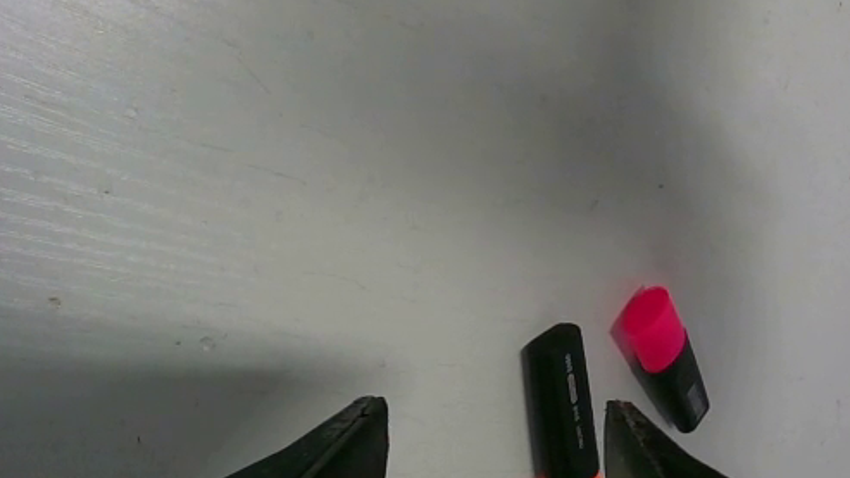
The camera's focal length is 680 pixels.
How far ahead, along the approach direction, is the orange highlighter at column 556, row 375 from the gripper fingers? Report lengths in inches. Just the number.
2.7
Would the pink-capped highlighter at column 656, row 335 remain out ahead of the end effector after it moves 1.9 in forward?
Yep.
Say whether the pink-capped highlighter at column 656, row 335 is left of the gripper.
Nope.
How far should the hand move laterally to line up with the orange highlighter at column 556, row 375? Report lengths in inches. Just the number. Positive means right.
0.8
